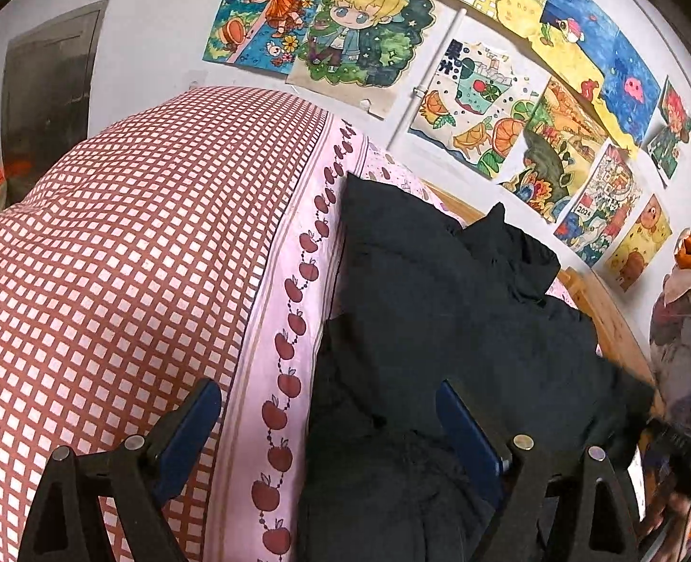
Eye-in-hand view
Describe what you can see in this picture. A black jacket is spread out on a bed beside a checked red-and-white quilt with a pink border of apples. Colourful cartoon-style pictures are stuck on the white wall behind the bed. Dark gripper jaws show at the bottom of the view.
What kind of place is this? It looks like a bedroom, with a bed set against a white wall.
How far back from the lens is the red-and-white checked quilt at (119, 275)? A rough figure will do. Close to 121 mm.
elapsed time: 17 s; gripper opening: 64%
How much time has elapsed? The elapsed time is 17 seconds.
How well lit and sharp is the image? Evenly lit and mostly sharp
